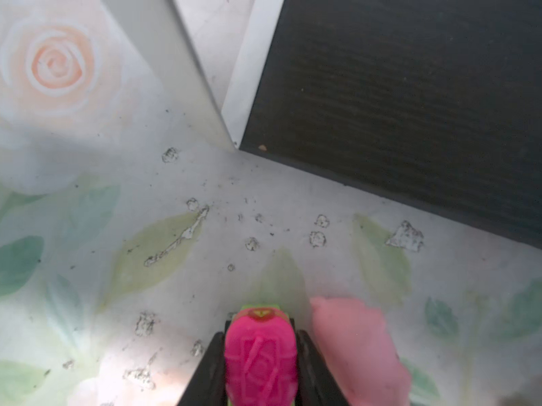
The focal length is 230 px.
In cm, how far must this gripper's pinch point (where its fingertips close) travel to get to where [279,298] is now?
2.1

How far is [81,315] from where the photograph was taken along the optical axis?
103 millimetres

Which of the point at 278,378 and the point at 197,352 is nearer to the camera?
the point at 278,378

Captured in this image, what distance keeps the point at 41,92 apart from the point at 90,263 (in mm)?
85

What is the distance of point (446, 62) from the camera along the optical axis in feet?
0.357

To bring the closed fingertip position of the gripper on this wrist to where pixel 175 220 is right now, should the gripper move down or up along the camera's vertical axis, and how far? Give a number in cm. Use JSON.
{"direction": "up", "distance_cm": 4.5}

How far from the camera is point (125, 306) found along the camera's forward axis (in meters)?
0.104

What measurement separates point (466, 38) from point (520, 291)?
0.110 m

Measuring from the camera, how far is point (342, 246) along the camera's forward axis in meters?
0.111

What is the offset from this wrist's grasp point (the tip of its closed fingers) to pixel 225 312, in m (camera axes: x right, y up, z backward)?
(-0.015, 0.004, -0.013)

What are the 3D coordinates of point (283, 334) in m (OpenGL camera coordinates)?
(0.004, -0.042, -0.077)

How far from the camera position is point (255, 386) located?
0.071 m

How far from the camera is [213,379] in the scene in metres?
0.066

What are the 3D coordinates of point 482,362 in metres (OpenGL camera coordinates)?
(0.098, -0.069, -0.112)

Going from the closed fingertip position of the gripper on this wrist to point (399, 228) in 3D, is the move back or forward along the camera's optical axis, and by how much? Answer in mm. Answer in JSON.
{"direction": "forward", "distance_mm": 20}

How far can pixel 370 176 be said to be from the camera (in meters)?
0.108

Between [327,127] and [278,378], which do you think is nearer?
[278,378]

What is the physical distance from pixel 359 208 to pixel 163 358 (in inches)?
4.55

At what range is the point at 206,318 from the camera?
0.106 m

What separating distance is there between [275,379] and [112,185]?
106 millimetres

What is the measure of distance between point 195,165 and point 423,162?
4.14 inches

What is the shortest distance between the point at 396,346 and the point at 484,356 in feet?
0.133

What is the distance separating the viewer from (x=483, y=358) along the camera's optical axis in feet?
0.367

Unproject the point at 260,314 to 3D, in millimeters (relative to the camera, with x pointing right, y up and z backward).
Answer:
(-4, -38, -82)
